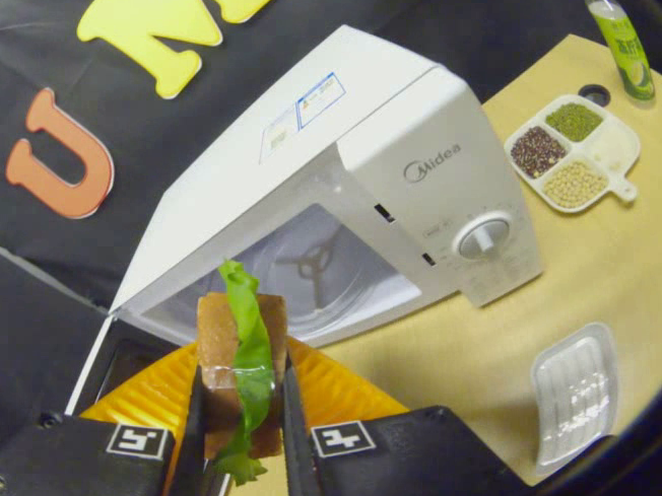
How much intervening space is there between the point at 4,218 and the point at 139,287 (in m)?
0.851

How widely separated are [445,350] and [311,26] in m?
0.598

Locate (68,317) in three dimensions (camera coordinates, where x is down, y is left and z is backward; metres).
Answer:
(0.236, 0.652, -0.626)

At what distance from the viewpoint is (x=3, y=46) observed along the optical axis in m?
0.294

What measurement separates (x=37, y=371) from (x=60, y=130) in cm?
75.7

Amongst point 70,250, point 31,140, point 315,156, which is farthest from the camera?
point 70,250

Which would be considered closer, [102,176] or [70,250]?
[102,176]

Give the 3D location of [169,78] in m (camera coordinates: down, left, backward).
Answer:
(-0.374, 0.293, -0.492)

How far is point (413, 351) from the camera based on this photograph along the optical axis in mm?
356

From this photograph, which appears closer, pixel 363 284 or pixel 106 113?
pixel 363 284

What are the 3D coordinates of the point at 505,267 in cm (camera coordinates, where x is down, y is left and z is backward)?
(2.4, -16.6, -27.4)

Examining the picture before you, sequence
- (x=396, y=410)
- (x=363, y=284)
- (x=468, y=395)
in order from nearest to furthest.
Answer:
(x=396, y=410), (x=468, y=395), (x=363, y=284)

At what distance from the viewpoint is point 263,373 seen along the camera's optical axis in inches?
4.19

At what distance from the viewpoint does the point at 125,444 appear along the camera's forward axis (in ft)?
0.173

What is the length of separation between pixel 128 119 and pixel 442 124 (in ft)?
2.096

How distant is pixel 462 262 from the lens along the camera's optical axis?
262 mm

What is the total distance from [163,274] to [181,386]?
20.8 cm

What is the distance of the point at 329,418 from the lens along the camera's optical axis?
0.086 meters

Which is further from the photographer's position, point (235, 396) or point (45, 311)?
point (45, 311)

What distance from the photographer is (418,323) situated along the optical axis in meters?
0.377

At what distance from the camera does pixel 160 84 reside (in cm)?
49.7

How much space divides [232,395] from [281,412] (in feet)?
0.064

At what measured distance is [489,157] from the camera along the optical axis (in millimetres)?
183
